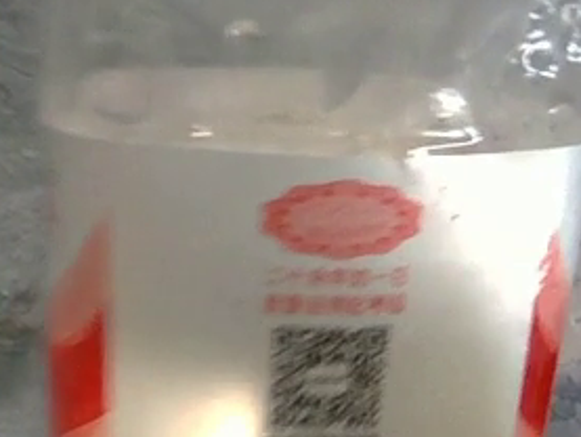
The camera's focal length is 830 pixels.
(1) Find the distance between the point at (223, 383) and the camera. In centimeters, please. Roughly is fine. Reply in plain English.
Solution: The z-distance from the camera to the point at (223, 383) is 9 centimeters.
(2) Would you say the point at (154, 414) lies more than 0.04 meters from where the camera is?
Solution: yes
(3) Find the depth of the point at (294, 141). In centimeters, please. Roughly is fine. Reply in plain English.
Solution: From where the picture was taken, the point at (294, 141) is about 8 centimeters away.
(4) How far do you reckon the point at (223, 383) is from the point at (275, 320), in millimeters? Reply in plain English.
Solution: Measured point to point, the point at (223, 383) and the point at (275, 320) are 9 millimeters apart.
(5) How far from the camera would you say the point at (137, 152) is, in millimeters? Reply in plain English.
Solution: The point at (137, 152) has a depth from the camera of 85 millimeters.
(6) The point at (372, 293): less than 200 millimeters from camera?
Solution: yes
